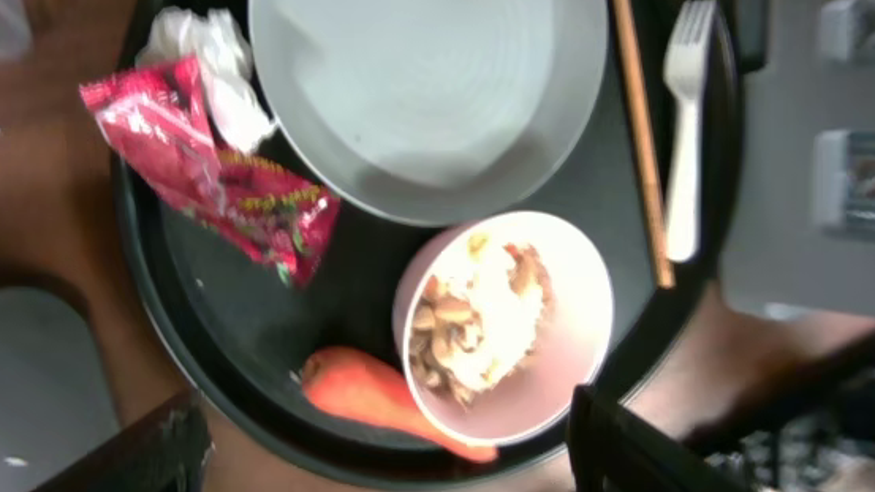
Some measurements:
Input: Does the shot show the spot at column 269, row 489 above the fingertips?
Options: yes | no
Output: no
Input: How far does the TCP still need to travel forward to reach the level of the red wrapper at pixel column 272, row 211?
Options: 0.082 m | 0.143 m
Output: 0.143 m
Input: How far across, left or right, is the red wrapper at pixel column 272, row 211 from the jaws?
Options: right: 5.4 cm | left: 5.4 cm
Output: left: 5.4 cm
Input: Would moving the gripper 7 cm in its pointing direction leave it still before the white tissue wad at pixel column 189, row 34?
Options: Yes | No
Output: Yes
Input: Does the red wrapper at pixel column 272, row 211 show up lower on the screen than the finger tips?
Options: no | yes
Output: no
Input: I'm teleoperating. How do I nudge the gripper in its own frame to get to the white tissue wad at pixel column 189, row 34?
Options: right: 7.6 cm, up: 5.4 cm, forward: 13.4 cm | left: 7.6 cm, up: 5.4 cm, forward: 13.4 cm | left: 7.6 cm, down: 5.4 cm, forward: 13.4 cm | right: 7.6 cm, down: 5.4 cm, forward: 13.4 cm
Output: left: 7.6 cm, up: 5.4 cm, forward: 13.4 cm
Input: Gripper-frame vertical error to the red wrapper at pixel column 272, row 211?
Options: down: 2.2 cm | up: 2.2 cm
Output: down: 2.2 cm
